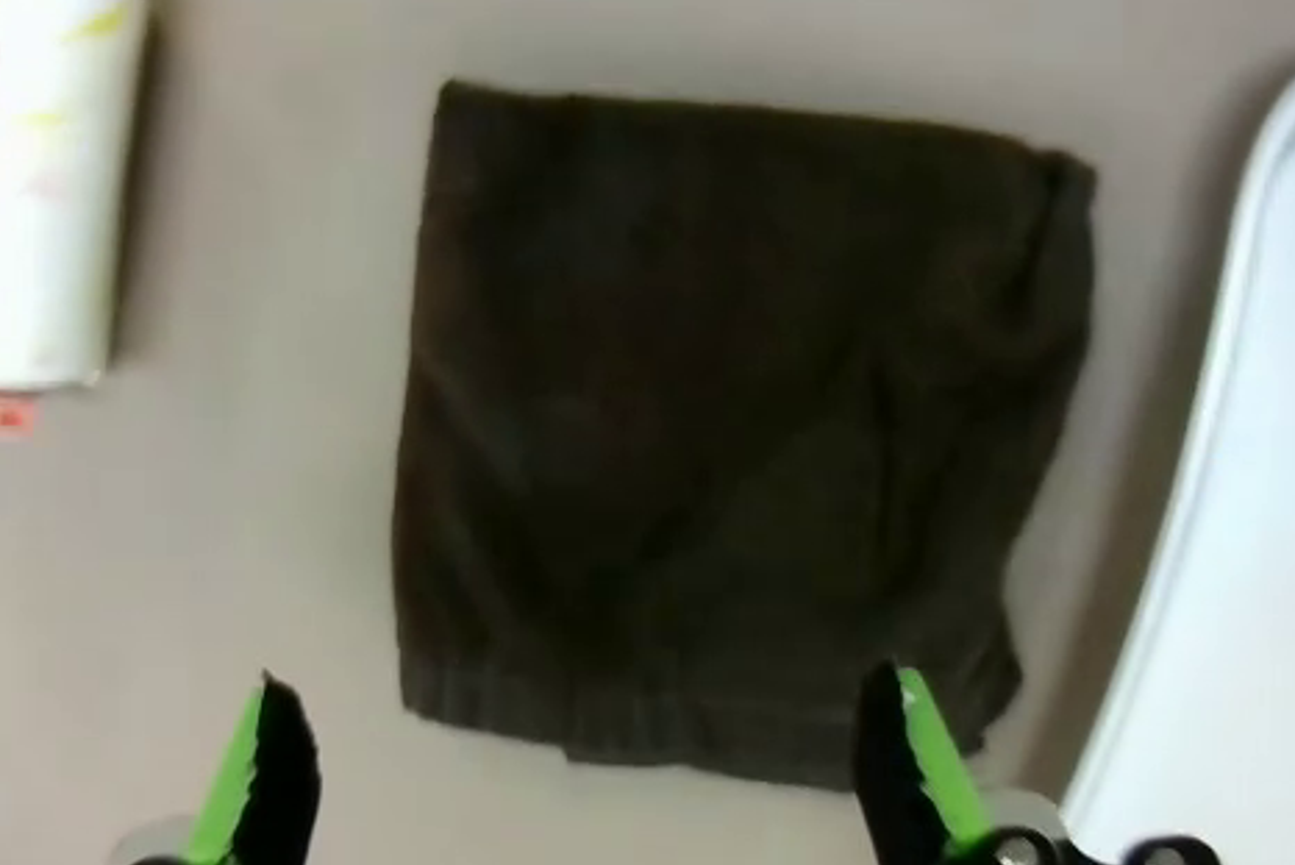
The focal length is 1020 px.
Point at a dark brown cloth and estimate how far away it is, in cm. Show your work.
Position in the image: (746, 360)
Endpoints: (406, 411), (1042, 470)
Size in pixels = √((1042 − 406)² + (470 − 411)²) = 639 px
True size ≈ 15.4 cm
Depth = focal length × true size ÷ size in pixels = 1020 × 15.4 ÷ 639 = 24.6 cm
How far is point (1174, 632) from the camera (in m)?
0.218
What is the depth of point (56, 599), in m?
0.304
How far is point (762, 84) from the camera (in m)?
0.227
